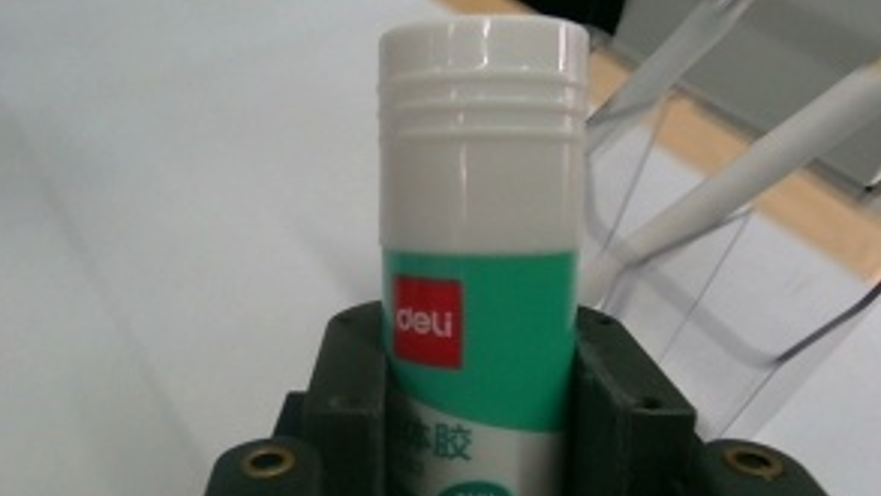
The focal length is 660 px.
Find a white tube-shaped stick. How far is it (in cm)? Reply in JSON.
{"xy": [879, 85], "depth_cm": 16.0}
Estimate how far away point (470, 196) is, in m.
0.079
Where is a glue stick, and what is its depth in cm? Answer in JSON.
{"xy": [479, 73], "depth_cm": 7.6}
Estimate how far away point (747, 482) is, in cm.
6.6
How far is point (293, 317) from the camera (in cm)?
25.6
